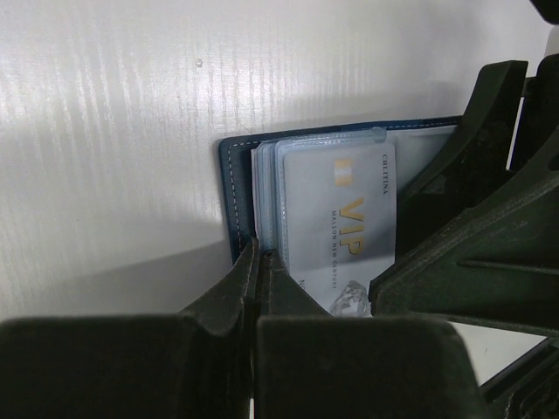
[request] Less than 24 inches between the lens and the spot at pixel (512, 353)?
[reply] Yep.
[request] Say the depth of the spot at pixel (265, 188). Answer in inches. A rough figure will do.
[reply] 5 inches.
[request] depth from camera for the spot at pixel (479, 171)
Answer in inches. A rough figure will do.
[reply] 6 inches.
